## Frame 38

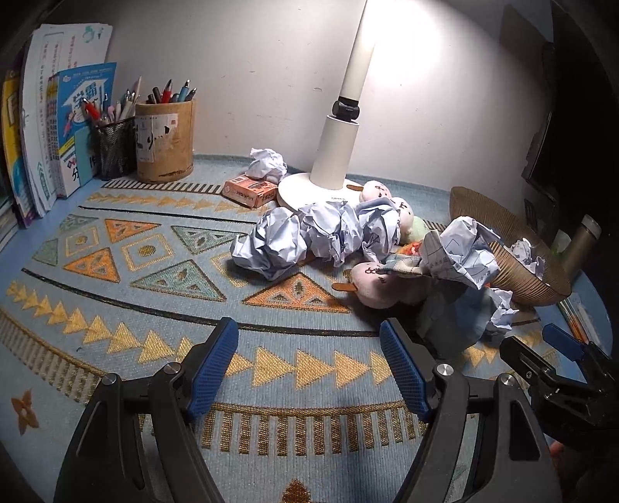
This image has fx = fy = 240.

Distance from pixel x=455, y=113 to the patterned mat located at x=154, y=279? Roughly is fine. 0.50 meters
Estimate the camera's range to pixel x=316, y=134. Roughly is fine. 0.35 meters
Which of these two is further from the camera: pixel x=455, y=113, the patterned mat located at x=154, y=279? Pixel x=455, y=113
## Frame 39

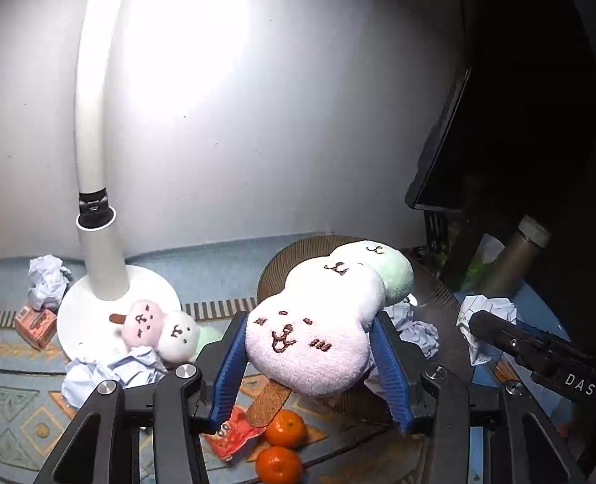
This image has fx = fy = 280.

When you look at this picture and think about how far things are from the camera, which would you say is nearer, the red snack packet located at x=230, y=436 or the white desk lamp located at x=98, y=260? The red snack packet
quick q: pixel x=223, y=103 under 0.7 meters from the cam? Yes
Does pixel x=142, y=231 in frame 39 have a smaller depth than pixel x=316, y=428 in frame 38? No
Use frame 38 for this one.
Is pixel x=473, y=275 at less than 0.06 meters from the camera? No
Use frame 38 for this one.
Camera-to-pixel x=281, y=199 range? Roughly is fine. 0.28 meters
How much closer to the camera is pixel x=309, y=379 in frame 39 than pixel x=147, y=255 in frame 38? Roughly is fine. 0.09 meters
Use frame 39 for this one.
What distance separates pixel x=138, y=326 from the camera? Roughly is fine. 0.22 meters
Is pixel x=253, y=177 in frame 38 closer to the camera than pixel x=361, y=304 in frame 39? No
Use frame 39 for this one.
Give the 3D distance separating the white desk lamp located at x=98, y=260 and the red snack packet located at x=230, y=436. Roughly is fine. 0.21 meters
